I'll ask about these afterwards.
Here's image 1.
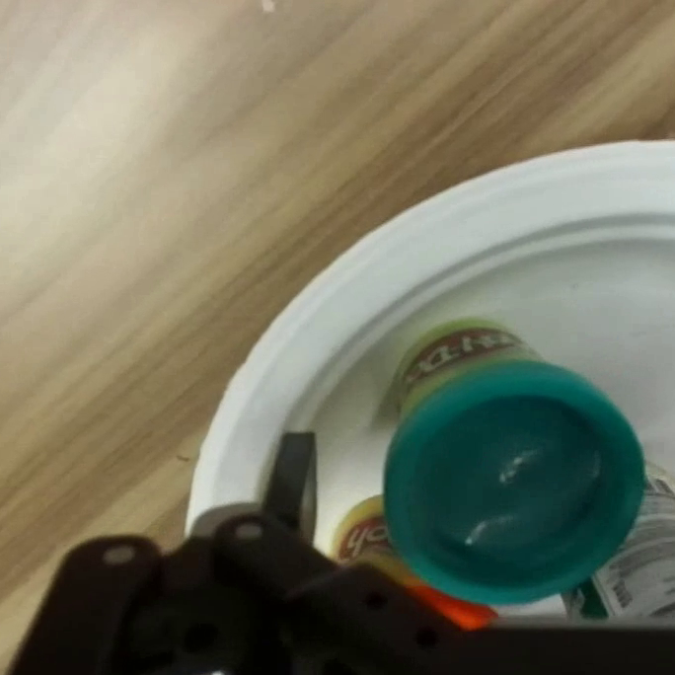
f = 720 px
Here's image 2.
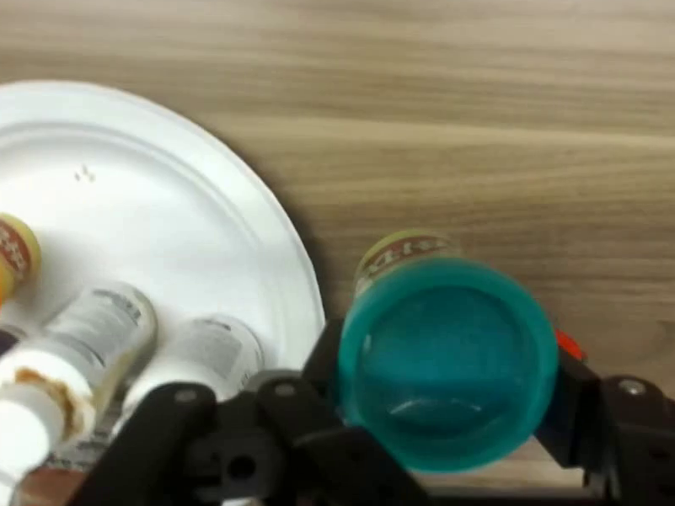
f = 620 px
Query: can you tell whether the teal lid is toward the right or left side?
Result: right
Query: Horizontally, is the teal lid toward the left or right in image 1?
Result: right
